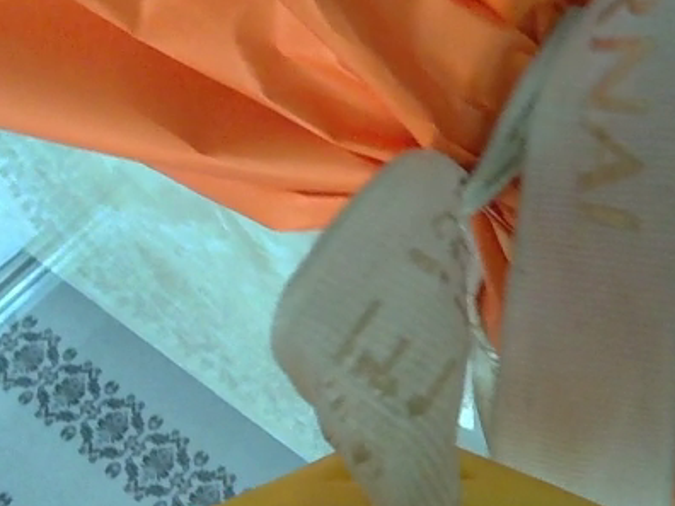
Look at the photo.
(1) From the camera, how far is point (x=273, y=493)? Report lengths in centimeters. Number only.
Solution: 7.6
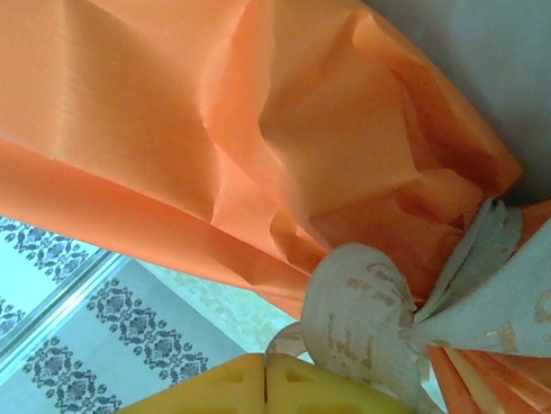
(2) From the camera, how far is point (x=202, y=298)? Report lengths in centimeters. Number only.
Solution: 53.1
